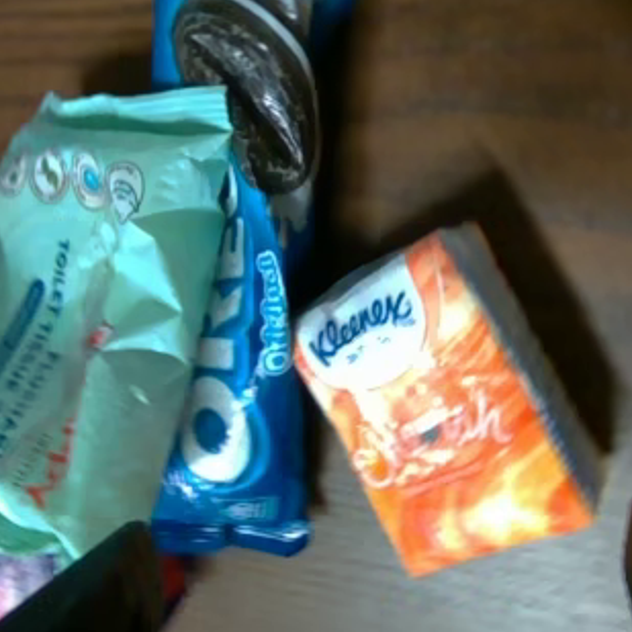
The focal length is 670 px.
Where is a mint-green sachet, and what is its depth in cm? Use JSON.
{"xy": [56, 377], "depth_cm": 15.6}
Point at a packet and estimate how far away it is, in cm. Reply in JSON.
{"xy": [418, 358], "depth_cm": 14.9}
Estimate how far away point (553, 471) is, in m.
0.14
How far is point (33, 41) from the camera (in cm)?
21.0
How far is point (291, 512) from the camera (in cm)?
19.0
